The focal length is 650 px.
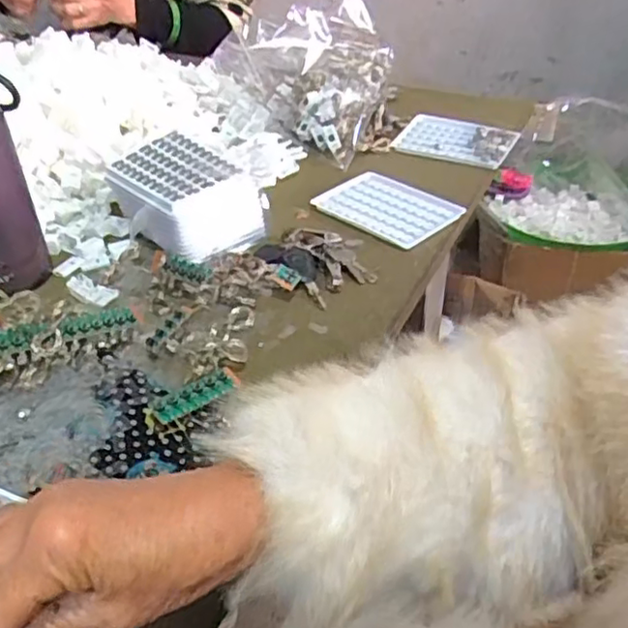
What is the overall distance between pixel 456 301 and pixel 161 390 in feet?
2.856

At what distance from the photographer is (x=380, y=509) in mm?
278

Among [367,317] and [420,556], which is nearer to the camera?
[420,556]

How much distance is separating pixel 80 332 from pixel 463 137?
49.6 centimetres

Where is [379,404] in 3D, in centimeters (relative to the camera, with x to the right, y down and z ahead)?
(3.0, 4.2, 29.8)

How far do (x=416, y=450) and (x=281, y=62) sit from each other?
1.863ft

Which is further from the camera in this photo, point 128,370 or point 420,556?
point 128,370

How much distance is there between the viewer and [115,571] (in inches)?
9.73

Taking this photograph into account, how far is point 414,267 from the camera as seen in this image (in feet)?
1.901

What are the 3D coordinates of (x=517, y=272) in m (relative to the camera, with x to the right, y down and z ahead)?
(0.397, -0.081, 1.289)

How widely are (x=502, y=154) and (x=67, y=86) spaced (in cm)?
48.5

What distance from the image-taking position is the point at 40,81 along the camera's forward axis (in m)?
0.682

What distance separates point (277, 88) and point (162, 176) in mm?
243

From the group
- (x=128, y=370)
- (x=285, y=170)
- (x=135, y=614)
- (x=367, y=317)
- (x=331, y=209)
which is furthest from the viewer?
(x=285, y=170)

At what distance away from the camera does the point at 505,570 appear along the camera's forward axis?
30.0 cm

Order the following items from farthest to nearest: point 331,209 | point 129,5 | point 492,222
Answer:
point 492,222, point 129,5, point 331,209

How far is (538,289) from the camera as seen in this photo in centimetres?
130.3

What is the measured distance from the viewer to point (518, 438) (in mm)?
302

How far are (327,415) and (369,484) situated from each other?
0.035 meters

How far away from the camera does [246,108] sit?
793mm

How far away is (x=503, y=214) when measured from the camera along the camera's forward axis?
4.465 feet

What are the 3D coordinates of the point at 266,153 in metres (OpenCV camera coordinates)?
(-0.054, -0.183, 0.743)

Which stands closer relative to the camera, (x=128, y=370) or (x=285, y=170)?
(x=128, y=370)
